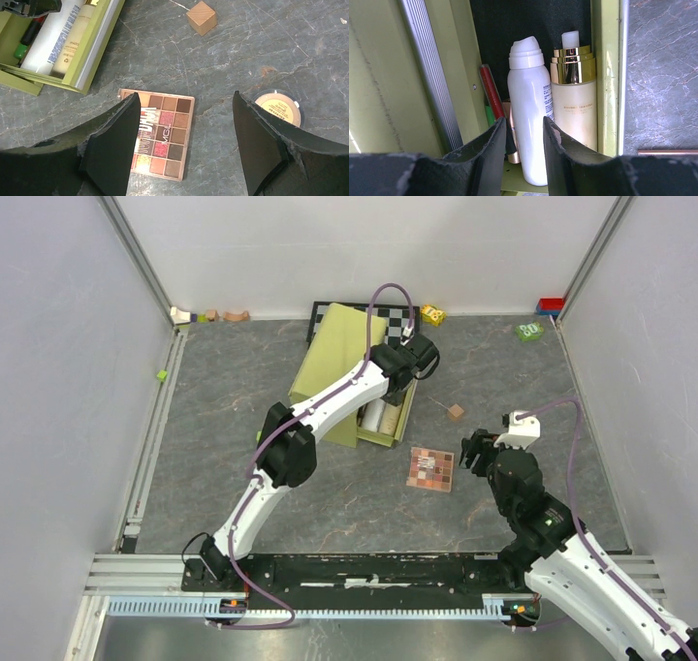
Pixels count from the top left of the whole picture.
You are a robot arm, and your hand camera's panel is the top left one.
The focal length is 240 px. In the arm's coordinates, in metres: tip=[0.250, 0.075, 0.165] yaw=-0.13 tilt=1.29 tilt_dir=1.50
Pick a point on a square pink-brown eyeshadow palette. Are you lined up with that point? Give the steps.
Square pink-brown eyeshadow palette: at (163, 131)
Spot straight below the gripper: (211, 134)
Offset right in the image ≈ -0.059 m
Offset up in the image ≈ 0.003 m
Image right, in the arm's axes = (cos(yaw), sin(yaw)) = (cos(-0.13), sin(-0.13)) = (0.992, -0.130)
Image up, in the arm's axes = (-sin(yaw), cos(yaw)) = (0.130, 0.992)
Move = offset right · image right + offset up · image up = -0.059 · (0.992, -0.130) + 0.003 · (0.130, 0.992) = (-0.058, 0.011) m
Goal = tip + move = (0.250, 0.075) + (-0.058, 0.011) = (0.192, 0.086) m
Distance to move = √((-0.058)² + 0.011²) = 0.059 m
Lined up (within 0.02 m)? 0.059 ≥ 0.02, so no
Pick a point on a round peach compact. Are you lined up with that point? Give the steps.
Round peach compact: at (277, 107)
Spot straight below the gripper: (211, 134)
Offset right in the image ≈ 0.078 m
Offset up in the image ≈ 0.024 m
Image right, in the arm's axes = (cos(yaw), sin(yaw)) = (cos(-0.13), sin(-0.13)) = (0.992, -0.130)
Image up, in the arm's axes = (-sin(yaw), cos(yaw)) = (0.130, 0.992)
Move = offset right · image right + offset up · image up = 0.078 · (0.992, -0.130) + 0.024 · (0.130, 0.992) = (0.080, 0.014) m
Goal = tip + move = (0.250, 0.075) + (0.080, 0.014) = (0.330, 0.089) m
Distance to move = √(0.080² + 0.014²) = 0.081 m
Lined up (within 0.02 m)? 0.081 ≥ 0.02, so no
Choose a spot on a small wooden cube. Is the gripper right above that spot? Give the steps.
Small wooden cube: at (201, 17)
Spot straight below the gripper: (211, 134)
Offset right in the image ≈ -0.004 m
Offset up in the image ≈ 0.150 m
Image right, in the arm's axes = (cos(yaw), sin(yaw)) = (cos(-0.13), sin(-0.13)) = (0.992, -0.130)
Image up, in the arm's axes = (-sin(yaw), cos(yaw)) = (0.130, 0.992)
Move = offset right · image right + offset up · image up = -0.004 · (0.992, -0.130) + 0.150 · (0.130, 0.992) = (0.016, 0.149) m
Goal = tip + move = (0.250, 0.075) + (0.016, 0.149) = (0.266, 0.224) m
Distance to move = √(0.016² + 0.149²) = 0.150 m
Lined up (within 0.02 m)? 0.150 ≥ 0.02, so no
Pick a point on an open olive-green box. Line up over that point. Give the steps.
Open olive-green box: at (106, 16)
Spot straight below the gripper: (211, 134)
Offset right in the image ≈ -0.125 m
Offset up in the image ≈ 0.144 m
Image right, in the arm's axes = (cos(yaw), sin(yaw)) = (cos(-0.13), sin(-0.13)) = (0.992, -0.130)
Image up, in the arm's axes = (-sin(yaw), cos(yaw)) = (0.130, 0.992)
Move = offset right · image right + offset up · image up = -0.125 · (0.992, -0.130) + 0.144 · (0.130, 0.992) = (-0.105, 0.159) m
Goal = tip + move = (0.250, 0.075) + (-0.105, 0.159) = (0.145, 0.234) m
Distance to move = √((-0.105)² + 0.159²) = 0.191 m
Lined up already (within 0.02 m)? 0.191 ≥ 0.02, so no
